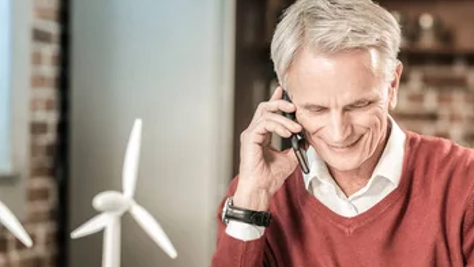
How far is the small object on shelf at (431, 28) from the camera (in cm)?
485.5
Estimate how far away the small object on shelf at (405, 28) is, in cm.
490.2
